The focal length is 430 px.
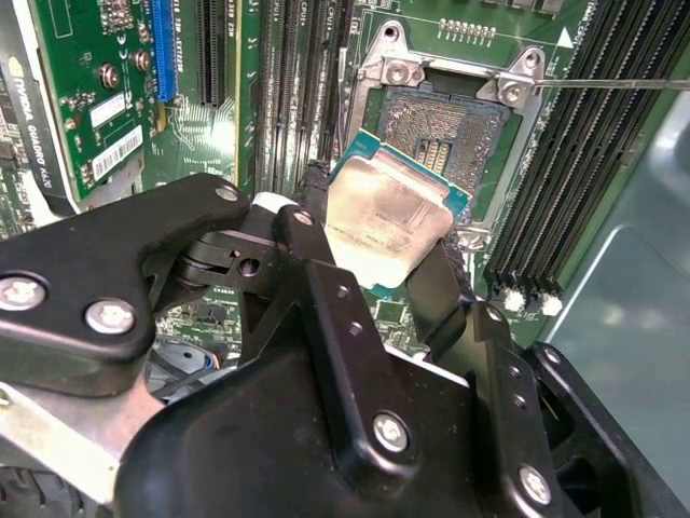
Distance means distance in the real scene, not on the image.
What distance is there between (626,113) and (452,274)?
11.1 cm

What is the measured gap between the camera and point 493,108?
17.3cm

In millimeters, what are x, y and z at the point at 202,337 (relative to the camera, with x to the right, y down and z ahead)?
(-86, 49, 260)

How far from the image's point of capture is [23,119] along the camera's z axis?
0.375ft

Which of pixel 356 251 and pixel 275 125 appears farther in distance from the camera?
pixel 275 125

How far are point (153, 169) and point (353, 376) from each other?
168 mm

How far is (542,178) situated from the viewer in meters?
0.191

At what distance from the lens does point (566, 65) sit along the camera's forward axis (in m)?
0.165

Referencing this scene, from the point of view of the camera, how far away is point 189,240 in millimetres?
90

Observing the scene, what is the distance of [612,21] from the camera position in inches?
6.11

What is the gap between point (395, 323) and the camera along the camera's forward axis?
0.247m

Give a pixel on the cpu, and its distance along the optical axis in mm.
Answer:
(390, 216), 143 mm

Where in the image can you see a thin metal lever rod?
[615, 82]

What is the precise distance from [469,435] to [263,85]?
0.487 ft

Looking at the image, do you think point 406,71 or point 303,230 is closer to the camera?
point 303,230

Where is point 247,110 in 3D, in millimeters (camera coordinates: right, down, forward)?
(-36, -54, 159)

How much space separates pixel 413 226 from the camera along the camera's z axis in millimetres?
146

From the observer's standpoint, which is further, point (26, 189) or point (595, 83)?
point (26, 189)

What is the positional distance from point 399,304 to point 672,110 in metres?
0.151
